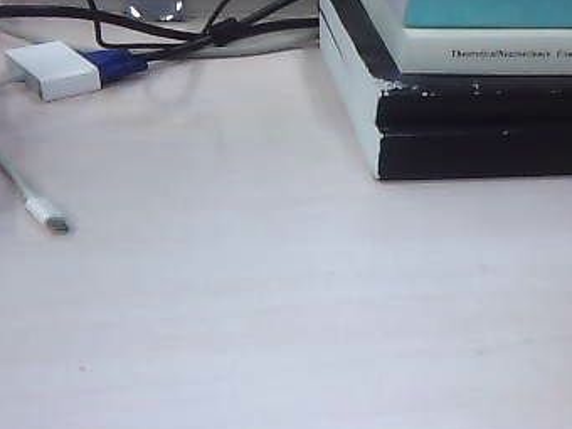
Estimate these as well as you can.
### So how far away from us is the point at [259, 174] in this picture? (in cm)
about 43.4 cm

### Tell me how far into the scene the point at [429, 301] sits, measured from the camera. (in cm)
about 33.9 cm

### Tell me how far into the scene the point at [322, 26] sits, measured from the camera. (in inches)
about 22.7 in

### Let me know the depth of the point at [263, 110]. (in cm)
about 50.2 cm

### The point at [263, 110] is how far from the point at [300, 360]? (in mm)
about 235 mm

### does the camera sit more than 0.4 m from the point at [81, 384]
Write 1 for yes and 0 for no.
0

